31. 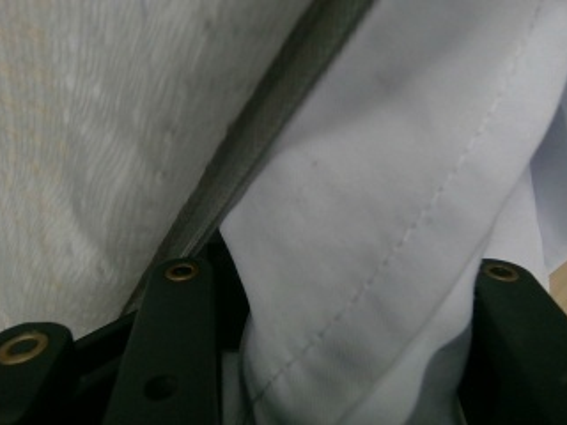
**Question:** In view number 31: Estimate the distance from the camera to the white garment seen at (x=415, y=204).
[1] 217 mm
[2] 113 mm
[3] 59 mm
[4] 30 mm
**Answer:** 3

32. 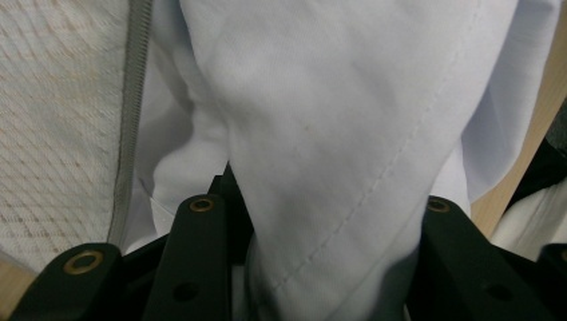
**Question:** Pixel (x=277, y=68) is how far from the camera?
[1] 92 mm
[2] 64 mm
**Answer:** 2

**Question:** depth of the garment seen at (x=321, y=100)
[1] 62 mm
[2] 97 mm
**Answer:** 1

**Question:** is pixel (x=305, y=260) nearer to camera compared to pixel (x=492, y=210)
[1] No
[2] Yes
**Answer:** 2

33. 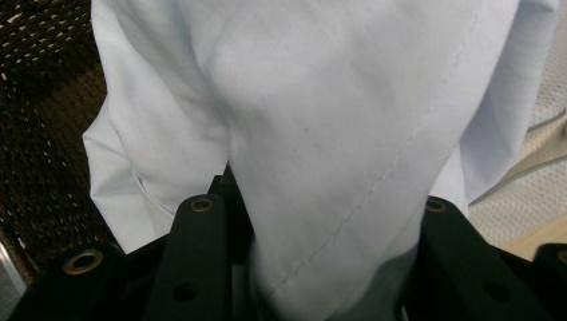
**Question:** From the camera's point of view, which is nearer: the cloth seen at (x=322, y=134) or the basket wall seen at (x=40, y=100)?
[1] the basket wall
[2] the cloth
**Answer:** 2

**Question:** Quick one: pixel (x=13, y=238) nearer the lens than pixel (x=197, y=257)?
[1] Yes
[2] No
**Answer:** 2

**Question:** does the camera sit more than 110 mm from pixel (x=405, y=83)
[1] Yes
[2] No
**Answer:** 2

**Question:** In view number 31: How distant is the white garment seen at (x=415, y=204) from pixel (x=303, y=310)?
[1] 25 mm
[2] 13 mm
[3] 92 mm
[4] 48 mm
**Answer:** 1

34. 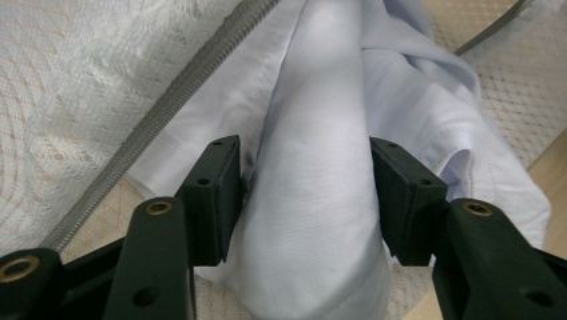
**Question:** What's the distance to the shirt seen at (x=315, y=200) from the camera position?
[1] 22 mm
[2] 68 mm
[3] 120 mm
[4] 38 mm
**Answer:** 2

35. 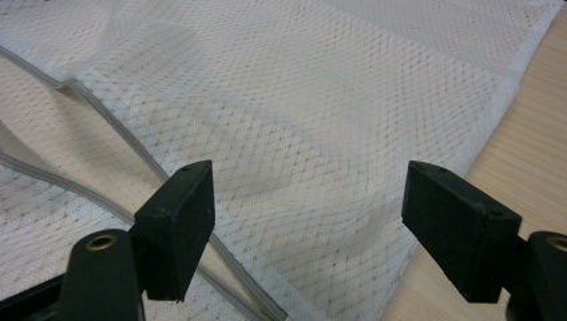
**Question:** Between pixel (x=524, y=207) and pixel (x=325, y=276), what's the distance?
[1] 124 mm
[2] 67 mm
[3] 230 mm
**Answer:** 1

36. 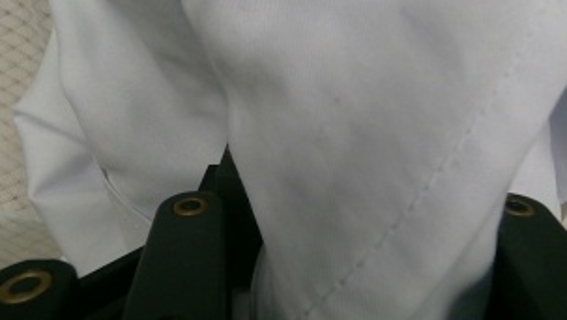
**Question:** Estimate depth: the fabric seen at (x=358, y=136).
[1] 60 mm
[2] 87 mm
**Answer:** 1

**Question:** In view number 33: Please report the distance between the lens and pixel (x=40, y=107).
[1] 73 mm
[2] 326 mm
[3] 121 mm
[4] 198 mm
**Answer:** 2

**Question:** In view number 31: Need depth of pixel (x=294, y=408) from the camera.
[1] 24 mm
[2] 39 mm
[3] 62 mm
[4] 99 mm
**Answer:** 3

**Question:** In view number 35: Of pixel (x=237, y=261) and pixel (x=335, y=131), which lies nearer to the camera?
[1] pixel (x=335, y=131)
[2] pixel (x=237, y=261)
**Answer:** 2

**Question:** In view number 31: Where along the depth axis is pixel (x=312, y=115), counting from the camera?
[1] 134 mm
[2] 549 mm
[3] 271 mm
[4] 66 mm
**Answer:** 4

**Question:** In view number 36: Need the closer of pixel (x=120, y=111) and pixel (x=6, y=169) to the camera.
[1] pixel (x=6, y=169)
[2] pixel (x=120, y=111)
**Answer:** 2

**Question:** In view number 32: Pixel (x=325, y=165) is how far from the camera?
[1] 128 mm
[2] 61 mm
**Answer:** 2

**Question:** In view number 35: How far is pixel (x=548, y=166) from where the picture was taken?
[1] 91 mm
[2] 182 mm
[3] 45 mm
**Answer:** 2

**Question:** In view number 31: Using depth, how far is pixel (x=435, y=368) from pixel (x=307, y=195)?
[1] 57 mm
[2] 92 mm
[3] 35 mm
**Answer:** 3

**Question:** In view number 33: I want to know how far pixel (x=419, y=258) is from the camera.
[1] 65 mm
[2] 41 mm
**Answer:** 1

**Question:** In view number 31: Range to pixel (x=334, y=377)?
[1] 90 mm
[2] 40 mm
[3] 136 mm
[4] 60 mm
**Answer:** 4

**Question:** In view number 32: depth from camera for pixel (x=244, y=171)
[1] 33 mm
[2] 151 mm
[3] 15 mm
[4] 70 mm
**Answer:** 4

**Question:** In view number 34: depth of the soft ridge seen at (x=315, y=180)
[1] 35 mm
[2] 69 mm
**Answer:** 2

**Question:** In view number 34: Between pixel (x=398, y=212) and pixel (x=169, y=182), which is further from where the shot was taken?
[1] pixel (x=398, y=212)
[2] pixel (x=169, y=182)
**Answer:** 2

